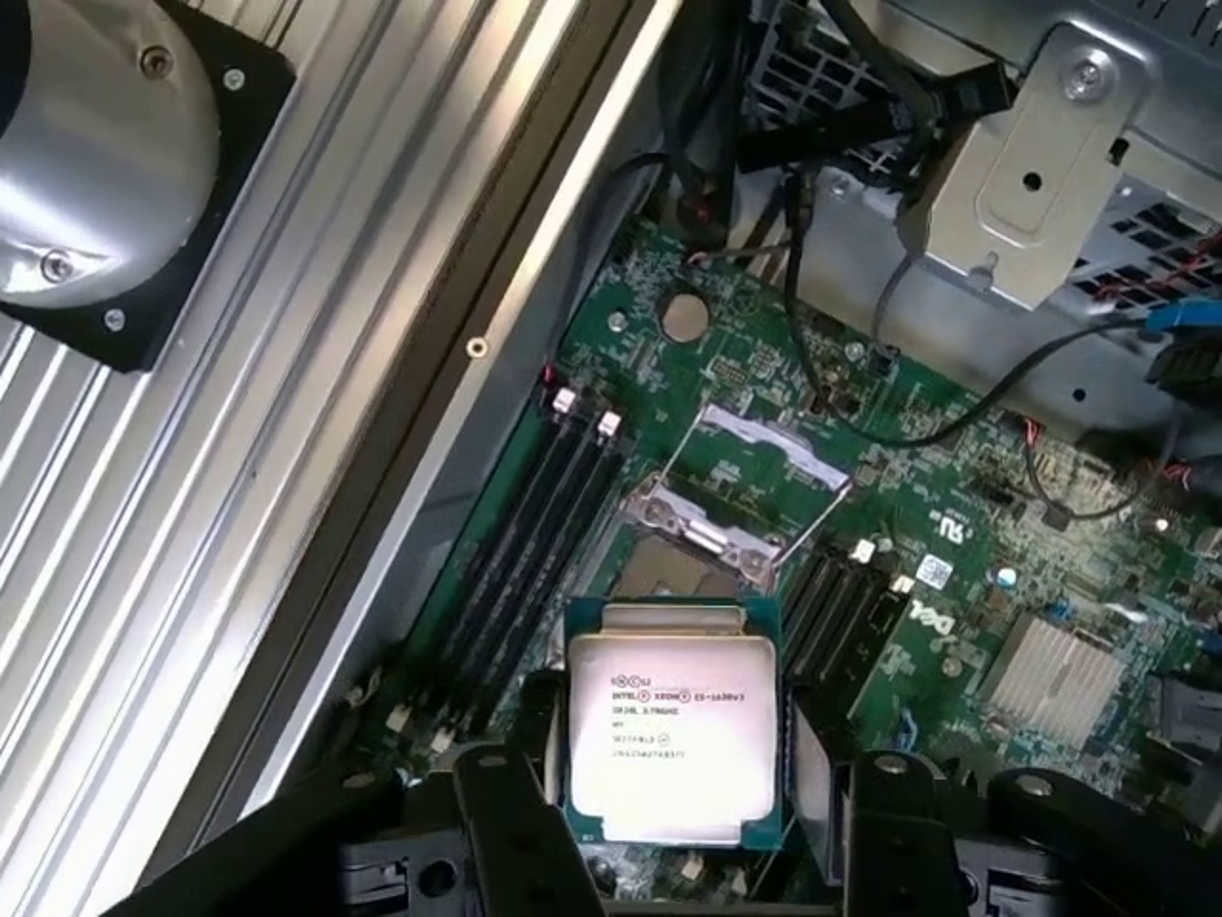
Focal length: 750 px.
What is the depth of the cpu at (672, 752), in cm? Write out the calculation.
Real size: about 4.7 cm
Opposite edges: (672, 598), (672, 845)
Size in the image = 845 - 598 = 247 px
Distance = focal length * real size / size in the image = 750 * 4.7 / 247 = 14.3 cm
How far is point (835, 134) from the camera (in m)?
0.280
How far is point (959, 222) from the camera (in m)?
0.233
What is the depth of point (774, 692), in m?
0.143
